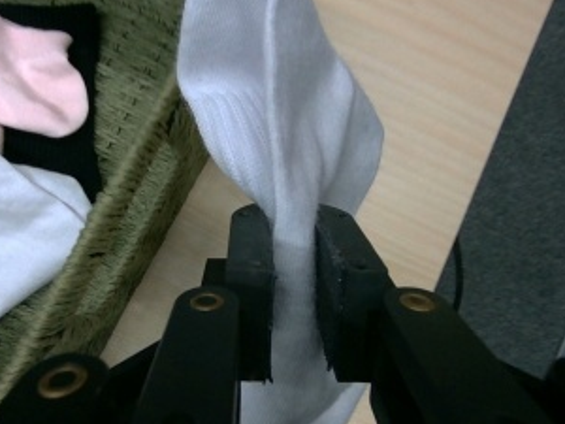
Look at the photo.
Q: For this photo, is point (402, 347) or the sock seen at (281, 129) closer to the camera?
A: point (402, 347)
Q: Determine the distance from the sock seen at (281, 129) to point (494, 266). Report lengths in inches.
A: 36.8 in
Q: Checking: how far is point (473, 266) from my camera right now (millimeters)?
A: 897 mm
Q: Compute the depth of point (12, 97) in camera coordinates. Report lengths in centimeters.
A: 22.8 cm
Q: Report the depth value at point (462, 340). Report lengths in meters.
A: 0.065 m
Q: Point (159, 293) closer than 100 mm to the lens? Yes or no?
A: no
